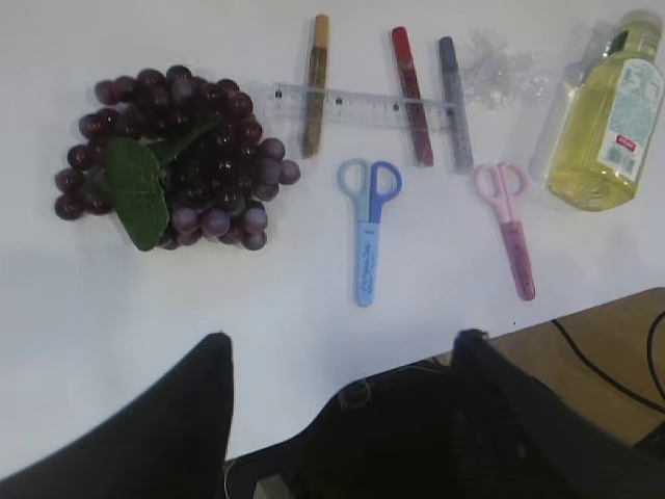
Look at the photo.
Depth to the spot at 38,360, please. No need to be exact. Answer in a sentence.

Seen from the camera, the spot at 38,360 lies at a depth of 34 centimeters.

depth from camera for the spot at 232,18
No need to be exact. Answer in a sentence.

The spot at 232,18 has a depth from the camera of 43 centimeters.

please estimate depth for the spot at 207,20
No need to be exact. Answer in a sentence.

From the viewpoint of this photo, the spot at 207,20 is 42 centimeters away.

